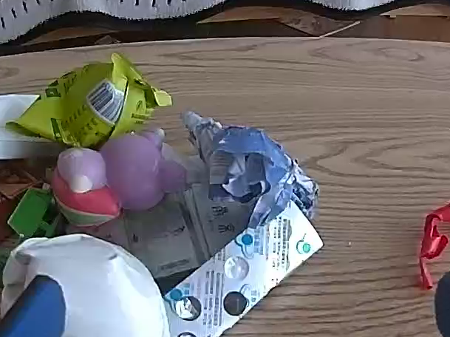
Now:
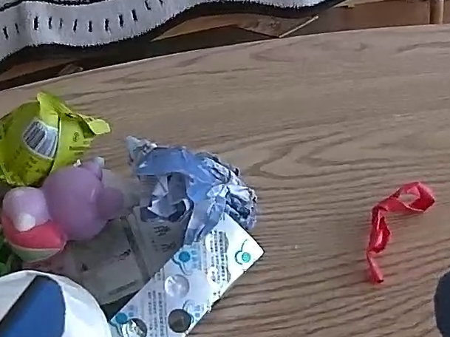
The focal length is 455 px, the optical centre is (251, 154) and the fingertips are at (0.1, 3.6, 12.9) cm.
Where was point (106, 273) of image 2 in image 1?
[157, 247]
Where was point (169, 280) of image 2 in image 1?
[229, 261]
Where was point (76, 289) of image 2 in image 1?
[131, 259]
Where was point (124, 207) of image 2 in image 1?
[185, 182]
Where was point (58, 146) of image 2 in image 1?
[122, 112]
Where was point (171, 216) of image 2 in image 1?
[243, 196]
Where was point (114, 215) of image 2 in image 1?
[171, 189]
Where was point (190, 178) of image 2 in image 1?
[270, 161]
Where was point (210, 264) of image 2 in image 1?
[271, 250]
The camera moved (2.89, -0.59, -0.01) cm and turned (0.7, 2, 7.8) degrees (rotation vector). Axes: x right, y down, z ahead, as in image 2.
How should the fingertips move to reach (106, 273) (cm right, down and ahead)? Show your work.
In image 1: (157, 247)
Lens distortion: too large to triangulate
Estimated depth: about 23.5 cm
Right of the camera: about -8.0 cm
Down from the camera: about 6.5 cm
Offset = (right, down, depth) - fingertips = (-8.0, 6.5, 23.5) - (0.1, 3.6, 12.9) = (-8.1, 2.9, 10.6) cm
Would the fingertips close on that exact spot? no
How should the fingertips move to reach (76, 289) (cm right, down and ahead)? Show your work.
In image 1: (131, 259)
Lens distortion: too large to triangulate
Estimated depth: about 19.6 cm
Right of the camera: about -8.2 cm
Down from the camera: about 6.4 cm
Offset = (right, down, depth) - fingertips = (-8.2, 6.4, 19.6) - (0.1, 3.6, 12.9) = (-8.3, 2.8, 6.7) cm
Would the fingertips close on that exact spot? no
